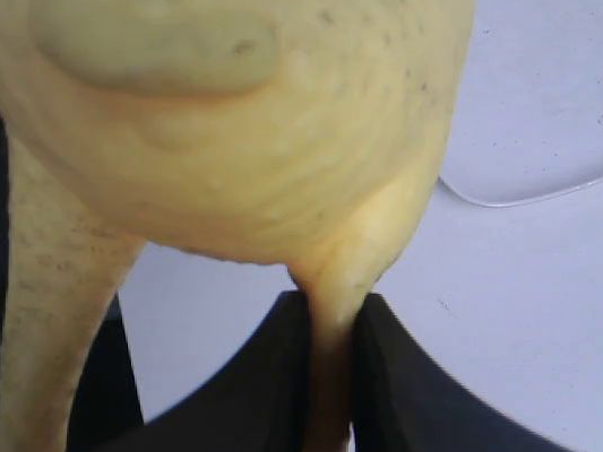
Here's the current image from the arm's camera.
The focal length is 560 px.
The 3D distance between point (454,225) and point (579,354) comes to 11 cm.
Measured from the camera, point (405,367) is 8 cm away.
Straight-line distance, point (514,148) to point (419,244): 9 cm.
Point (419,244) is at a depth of 37 cm.
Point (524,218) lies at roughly 36 cm from the camera.
